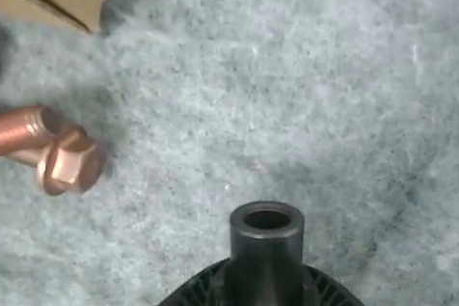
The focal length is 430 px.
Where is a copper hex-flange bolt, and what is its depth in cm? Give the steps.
Position in the image: (69, 164)
Opposite edges: (38, 183), (85, 134)
Size in the image = √((85 − 38)² + (183 − 134)²) = 68 px
True size ≈ 1.7 cm
Depth = focal length × true size ÷ size in the image = 430 × 1.7 ÷ 68 = 10.8 cm
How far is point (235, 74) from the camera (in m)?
0.128
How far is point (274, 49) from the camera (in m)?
0.128
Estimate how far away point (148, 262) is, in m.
0.132
